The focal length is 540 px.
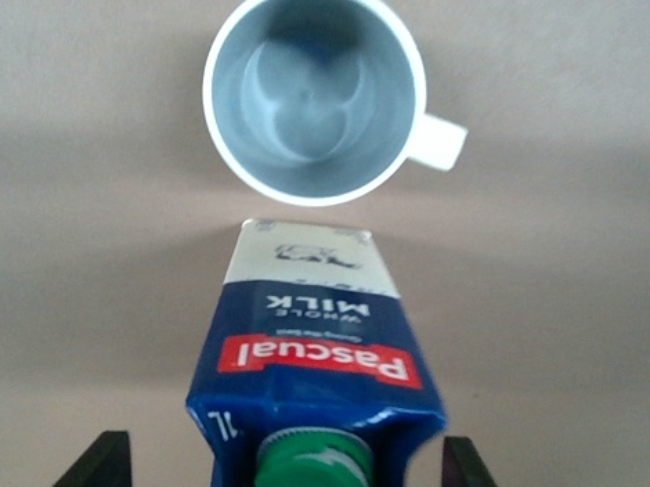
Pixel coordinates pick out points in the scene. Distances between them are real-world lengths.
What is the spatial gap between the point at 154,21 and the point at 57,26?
0.050 meters

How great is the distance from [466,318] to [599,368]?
100 millimetres

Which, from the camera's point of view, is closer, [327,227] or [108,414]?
[327,227]

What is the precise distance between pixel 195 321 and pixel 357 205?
0.397 feet

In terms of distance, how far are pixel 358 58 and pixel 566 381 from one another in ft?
0.802

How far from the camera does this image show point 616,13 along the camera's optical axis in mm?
289

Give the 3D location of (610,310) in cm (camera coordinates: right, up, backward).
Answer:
(18.1, -4.3, -33.8)

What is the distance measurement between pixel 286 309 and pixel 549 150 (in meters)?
0.202

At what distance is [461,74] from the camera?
0.293m

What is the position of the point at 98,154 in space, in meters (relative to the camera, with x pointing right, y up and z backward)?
(-0.125, 0.049, -0.296)

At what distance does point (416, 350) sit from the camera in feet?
0.562

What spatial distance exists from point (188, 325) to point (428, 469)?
191 millimetres

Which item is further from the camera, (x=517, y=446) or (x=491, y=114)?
(x=517, y=446)

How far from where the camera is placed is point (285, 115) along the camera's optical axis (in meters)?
0.292

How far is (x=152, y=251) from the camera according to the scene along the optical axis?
0.312 meters

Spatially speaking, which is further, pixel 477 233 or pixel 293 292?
pixel 477 233

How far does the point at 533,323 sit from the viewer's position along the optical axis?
0.337m

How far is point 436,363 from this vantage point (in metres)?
0.342

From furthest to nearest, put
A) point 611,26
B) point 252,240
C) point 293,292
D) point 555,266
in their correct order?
point 555,266
point 611,26
point 252,240
point 293,292

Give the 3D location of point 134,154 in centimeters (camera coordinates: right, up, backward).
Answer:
(-10.5, 4.9, -29.7)

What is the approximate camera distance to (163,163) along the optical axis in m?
0.299

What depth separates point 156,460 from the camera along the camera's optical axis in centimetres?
35.2

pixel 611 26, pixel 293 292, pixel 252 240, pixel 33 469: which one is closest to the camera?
pixel 293 292
